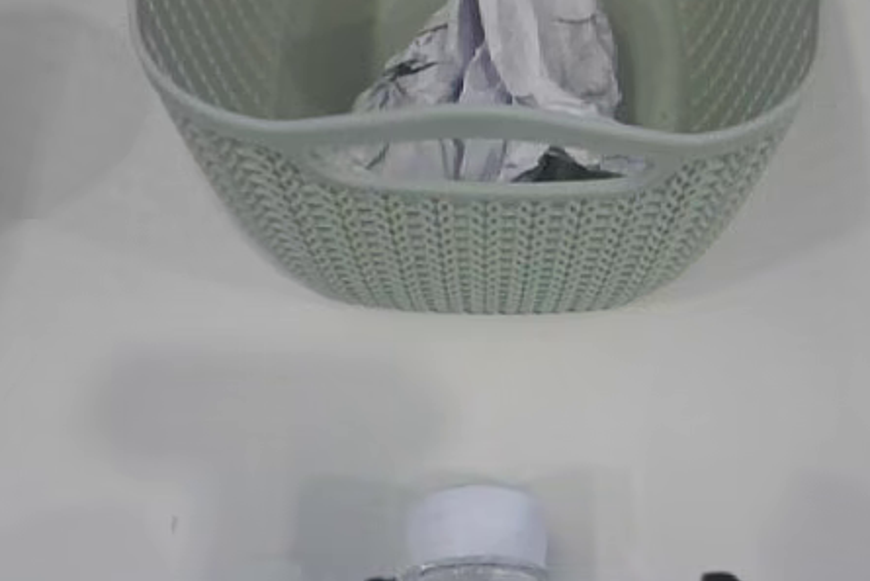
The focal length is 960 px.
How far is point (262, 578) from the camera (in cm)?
24.1
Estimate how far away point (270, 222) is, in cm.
22.3
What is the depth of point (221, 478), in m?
0.252
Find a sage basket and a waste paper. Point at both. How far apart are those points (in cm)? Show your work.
Sage basket: at (481, 245), depth ≈ 22.4 cm
Waste paper: at (513, 51), depth ≈ 24.9 cm
Gap in the image plane ≈ 5.4 cm
Depth gap = 24.9 - 22.4 = 2.5 cm
Total distance = √(gap in the image plane² + depth gap²) = √(5.4² + 2.5²) = 6.0 cm
